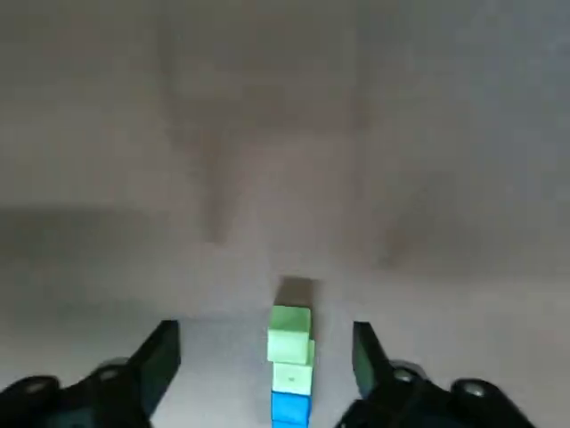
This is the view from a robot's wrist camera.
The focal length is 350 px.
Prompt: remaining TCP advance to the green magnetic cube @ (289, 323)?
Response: 1.1 centimeters from the fingertips.

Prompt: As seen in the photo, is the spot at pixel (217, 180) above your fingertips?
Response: Yes.

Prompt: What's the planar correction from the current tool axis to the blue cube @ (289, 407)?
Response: It's 1.0 centimeters right and 5.1 centimeters down in the gripper's frame.

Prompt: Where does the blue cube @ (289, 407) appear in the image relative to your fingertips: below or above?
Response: The blue cube @ (289, 407) appears below the fingertips in the image.

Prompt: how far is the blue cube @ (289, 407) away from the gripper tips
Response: approx 5.5 centimeters

